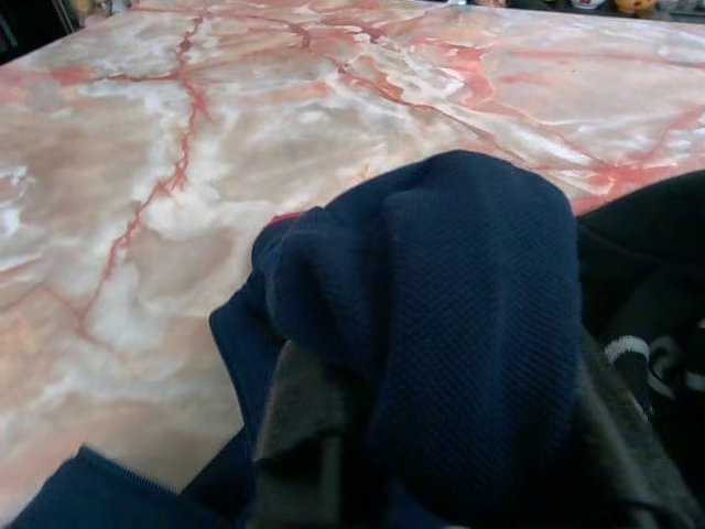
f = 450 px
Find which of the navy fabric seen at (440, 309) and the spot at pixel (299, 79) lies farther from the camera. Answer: the spot at pixel (299, 79)
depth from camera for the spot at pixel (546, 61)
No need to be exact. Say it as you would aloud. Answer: forty-three centimetres
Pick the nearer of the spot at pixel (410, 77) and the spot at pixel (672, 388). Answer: the spot at pixel (672, 388)
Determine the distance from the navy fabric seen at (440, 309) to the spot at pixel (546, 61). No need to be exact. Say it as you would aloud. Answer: forty-six centimetres
